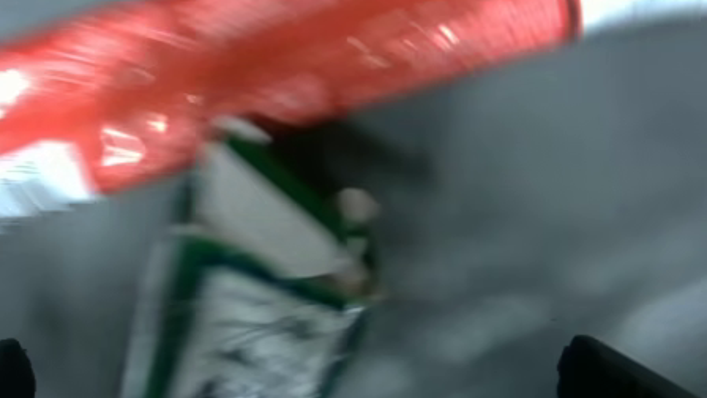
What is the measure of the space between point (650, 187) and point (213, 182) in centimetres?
8.7

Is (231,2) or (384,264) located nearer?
(231,2)

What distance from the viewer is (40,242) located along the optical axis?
0.096m

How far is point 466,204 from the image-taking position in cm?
10.5

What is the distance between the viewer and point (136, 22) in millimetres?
75

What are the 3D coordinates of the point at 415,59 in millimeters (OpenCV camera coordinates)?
(9, -22, 80)

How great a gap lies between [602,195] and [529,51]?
0.040 m

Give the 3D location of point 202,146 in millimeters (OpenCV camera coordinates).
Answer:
(-25, -9, 83)

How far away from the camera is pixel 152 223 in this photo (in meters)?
0.098

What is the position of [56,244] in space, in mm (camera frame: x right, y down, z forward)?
(-60, 9, 97)

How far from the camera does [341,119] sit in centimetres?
9.2

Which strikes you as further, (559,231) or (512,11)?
(559,231)

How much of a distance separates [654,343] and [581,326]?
16 millimetres

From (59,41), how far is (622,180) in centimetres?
10.6

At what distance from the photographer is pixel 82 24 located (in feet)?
0.244

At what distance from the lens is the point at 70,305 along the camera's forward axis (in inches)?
4.12

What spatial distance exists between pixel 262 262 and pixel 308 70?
3.1 cm

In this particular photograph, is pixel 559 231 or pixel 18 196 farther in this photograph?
pixel 559 231

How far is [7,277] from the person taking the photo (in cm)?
9.9

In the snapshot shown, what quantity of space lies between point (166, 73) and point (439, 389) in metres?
0.097

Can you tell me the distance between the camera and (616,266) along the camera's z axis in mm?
117
